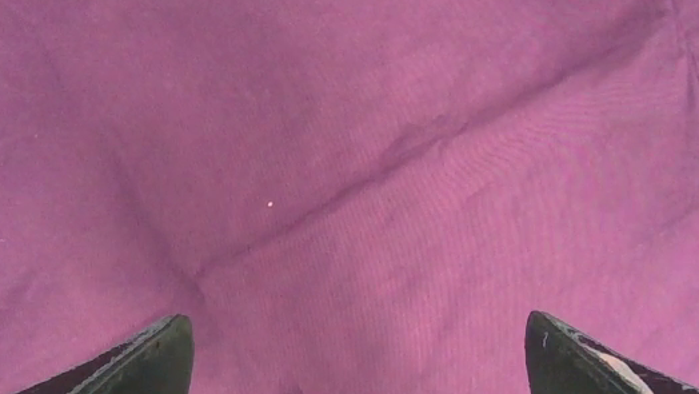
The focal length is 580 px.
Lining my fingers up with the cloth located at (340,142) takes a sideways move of 9 millimeters left.
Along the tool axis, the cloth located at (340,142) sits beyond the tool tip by 148 millimeters.
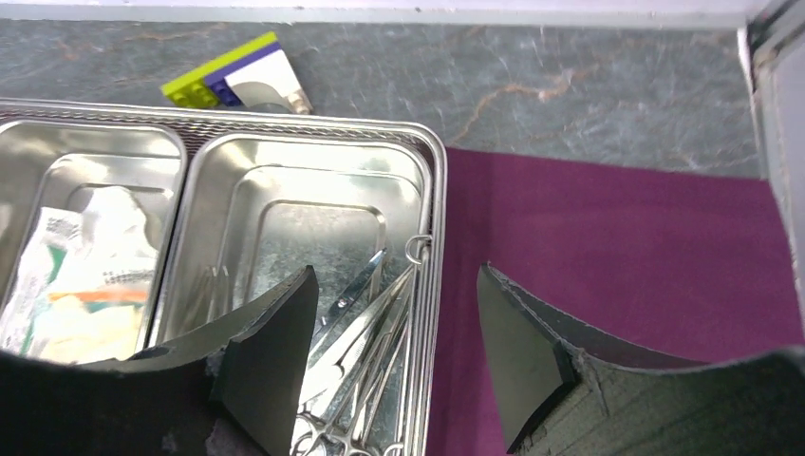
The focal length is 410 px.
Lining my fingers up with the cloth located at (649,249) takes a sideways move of 171 millimeters right.
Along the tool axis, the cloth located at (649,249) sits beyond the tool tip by 83 millimeters.
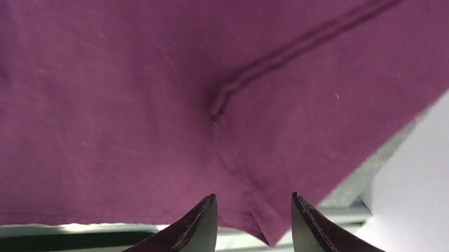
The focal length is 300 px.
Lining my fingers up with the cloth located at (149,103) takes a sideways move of 45 millimeters left.
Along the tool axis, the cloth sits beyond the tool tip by 22 millimeters.
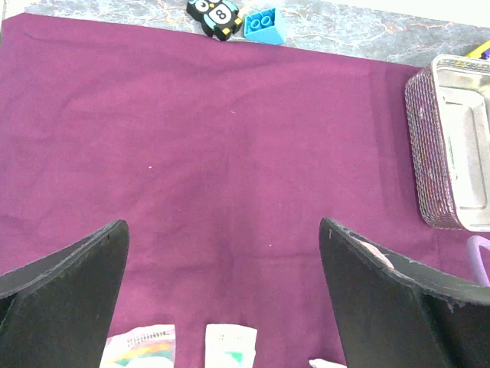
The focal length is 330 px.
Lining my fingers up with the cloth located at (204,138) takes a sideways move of 25 millimeters left.
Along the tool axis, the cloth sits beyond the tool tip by 236 millimeters.
